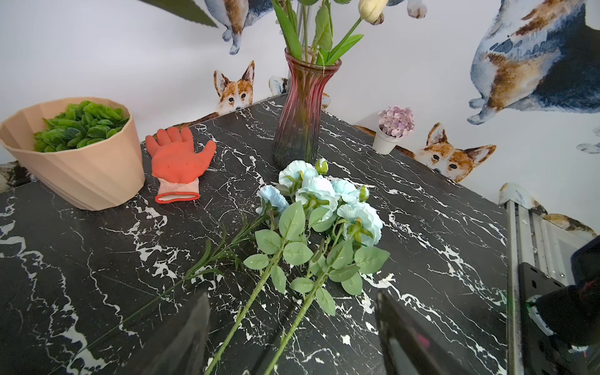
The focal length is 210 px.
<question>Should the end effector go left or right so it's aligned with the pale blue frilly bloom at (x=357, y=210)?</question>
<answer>Right</answer>
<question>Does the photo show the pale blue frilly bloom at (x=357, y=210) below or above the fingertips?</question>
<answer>Above</answer>
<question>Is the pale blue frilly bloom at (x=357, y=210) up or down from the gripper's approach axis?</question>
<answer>Down</answer>
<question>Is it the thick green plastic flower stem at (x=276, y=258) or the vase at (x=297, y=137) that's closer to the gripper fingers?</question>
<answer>The thick green plastic flower stem</answer>
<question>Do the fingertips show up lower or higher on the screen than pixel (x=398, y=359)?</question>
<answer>Higher</answer>
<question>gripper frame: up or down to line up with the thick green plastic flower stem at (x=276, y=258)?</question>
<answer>Down</answer>
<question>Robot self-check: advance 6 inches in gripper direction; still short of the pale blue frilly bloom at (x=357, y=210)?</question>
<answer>Yes</answer>
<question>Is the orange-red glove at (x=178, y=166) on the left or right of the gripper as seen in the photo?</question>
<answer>Left</answer>
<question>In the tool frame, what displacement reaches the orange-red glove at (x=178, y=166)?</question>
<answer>8.5 inches left, 2.4 inches down, 11.8 inches forward</answer>
